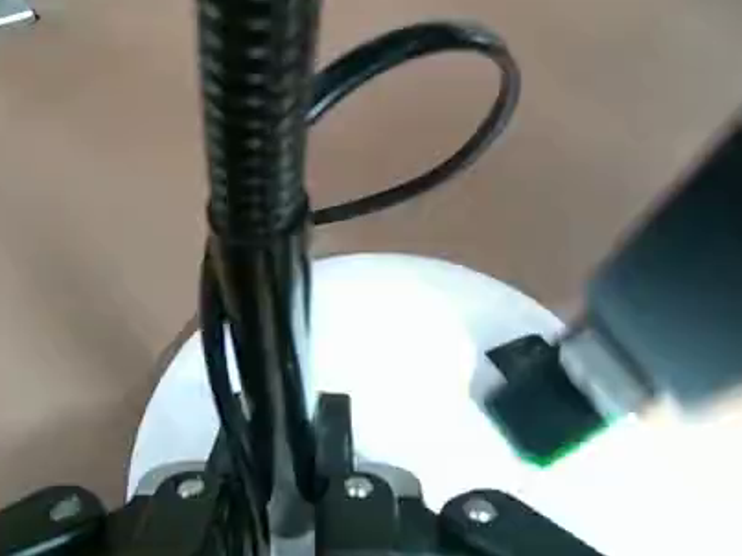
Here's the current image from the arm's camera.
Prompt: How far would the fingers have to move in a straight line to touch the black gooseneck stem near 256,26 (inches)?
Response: 5 inches in a straight line.

